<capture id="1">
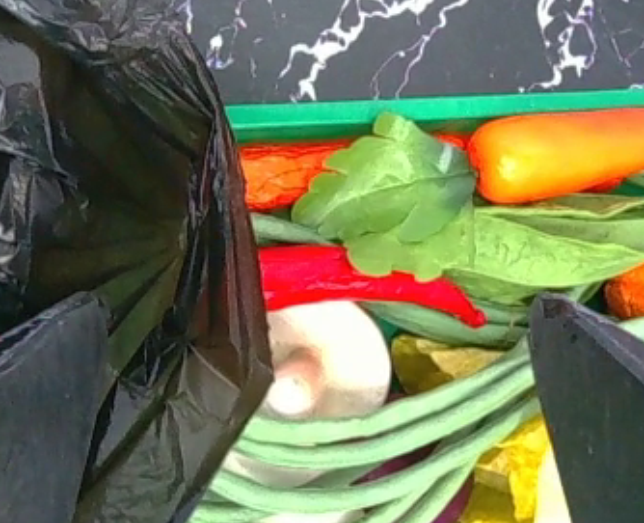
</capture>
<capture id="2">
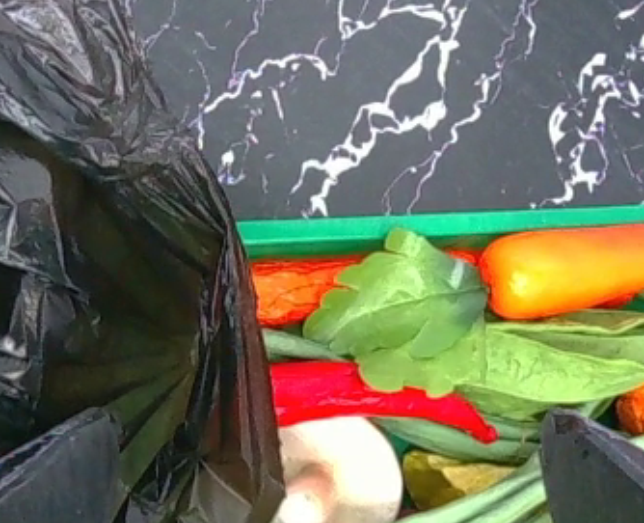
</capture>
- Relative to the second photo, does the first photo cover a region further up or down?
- down
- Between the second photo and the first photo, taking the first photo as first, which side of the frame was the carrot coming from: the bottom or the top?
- the top
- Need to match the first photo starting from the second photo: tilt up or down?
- down
